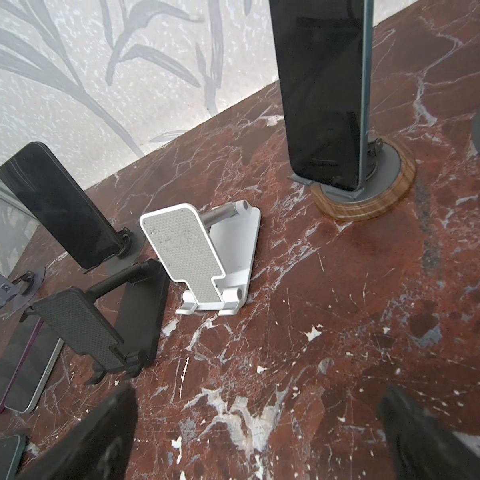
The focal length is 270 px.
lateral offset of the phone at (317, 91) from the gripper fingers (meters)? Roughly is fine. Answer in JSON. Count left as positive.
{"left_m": -0.04}
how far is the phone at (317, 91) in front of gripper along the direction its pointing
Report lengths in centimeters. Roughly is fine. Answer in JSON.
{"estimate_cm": 14}
